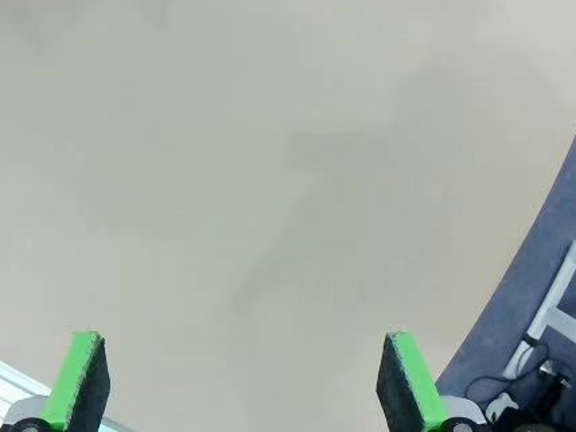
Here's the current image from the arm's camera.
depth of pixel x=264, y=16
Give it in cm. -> 33.6 centimeters
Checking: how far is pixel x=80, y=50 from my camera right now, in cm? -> 31.9 centimeters
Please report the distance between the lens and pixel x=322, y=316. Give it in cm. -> 37.9 centimeters
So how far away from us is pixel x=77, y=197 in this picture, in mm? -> 335 millimeters
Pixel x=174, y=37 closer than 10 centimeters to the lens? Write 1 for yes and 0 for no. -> 0
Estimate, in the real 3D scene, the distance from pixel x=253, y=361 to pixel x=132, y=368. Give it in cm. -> 9.7 centimeters
